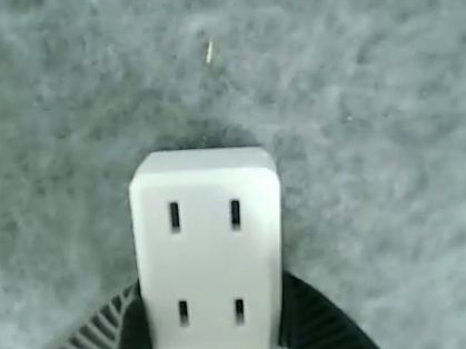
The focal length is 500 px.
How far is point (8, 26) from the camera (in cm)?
11.3
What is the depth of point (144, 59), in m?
0.114
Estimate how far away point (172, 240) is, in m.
0.105
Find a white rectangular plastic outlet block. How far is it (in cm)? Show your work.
Location: (206, 207)
Opposite edges: (139, 272), (281, 265)
Span in the image = sqrt((281 - 139)**2 + (272 - 265)**2) = 142 px
Actual span ~ 3.1 cm
Depth = focal length * actual span / span in the image = 500 * 3.1 / 142 = 10.9 cm
